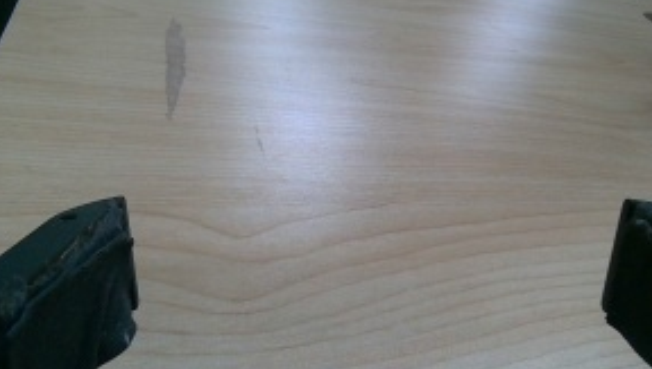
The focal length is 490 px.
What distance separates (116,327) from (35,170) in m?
0.106

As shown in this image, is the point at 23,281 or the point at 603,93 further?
the point at 603,93

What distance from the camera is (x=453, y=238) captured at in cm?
18.0

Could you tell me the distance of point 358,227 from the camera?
0.174 meters

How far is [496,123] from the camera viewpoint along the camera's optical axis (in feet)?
0.842

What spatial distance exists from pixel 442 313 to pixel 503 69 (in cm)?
21.2

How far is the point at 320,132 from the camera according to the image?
0.704ft

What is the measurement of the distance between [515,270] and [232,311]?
0.102m

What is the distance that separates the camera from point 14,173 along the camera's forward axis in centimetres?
15.8

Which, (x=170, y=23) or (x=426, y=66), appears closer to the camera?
(x=170, y=23)

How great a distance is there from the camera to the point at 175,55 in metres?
0.237

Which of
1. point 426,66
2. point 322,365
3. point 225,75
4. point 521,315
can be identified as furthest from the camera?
point 426,66

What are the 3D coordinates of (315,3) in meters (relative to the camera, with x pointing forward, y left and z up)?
(0.329, 0.007, 0.119)

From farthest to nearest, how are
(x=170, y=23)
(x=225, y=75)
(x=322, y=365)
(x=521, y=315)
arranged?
1. (x=170, y=23)
2. (x=225, y=75)
3. (x=521, y=315)
4. (x=322, y=365)

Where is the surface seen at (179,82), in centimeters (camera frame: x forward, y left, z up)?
(22.0, 6.5, 4.5)

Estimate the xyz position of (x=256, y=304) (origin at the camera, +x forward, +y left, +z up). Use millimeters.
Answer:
(140, 20, -35)

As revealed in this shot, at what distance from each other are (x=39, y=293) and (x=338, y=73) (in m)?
0.216

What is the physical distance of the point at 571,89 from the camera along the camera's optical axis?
31.4cm

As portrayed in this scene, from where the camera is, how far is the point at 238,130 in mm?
202

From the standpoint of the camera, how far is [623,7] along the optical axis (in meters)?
0.505

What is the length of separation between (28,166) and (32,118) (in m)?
0.028

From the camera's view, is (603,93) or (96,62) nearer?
(96,62)

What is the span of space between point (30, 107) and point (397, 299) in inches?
6.03
